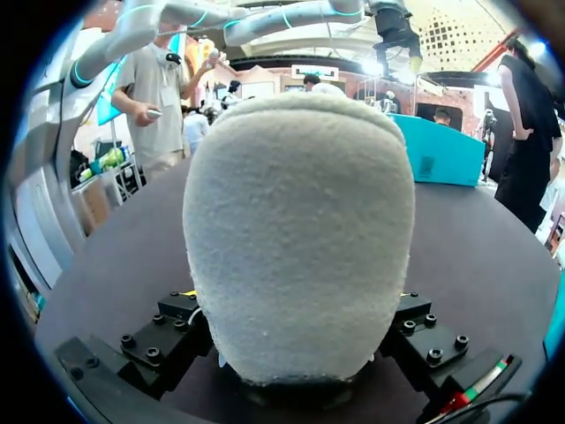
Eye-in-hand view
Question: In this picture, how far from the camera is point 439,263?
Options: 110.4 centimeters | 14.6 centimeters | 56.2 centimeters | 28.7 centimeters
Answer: 14.6 centimeters

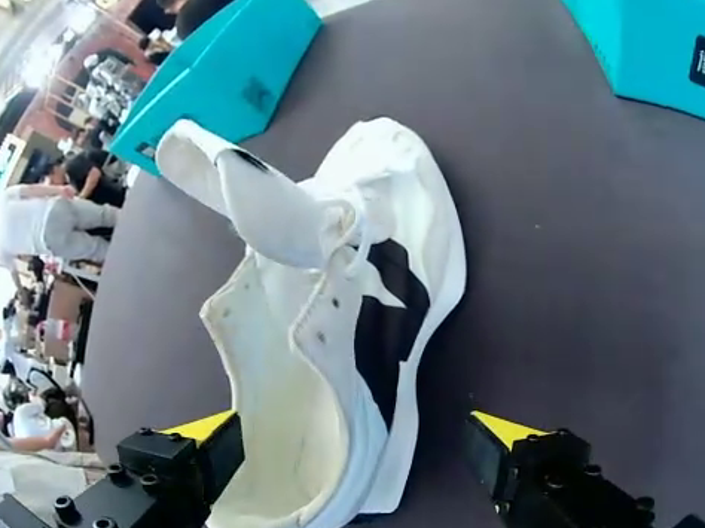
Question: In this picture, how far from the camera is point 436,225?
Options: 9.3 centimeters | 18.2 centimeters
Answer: 18.2 centimeters

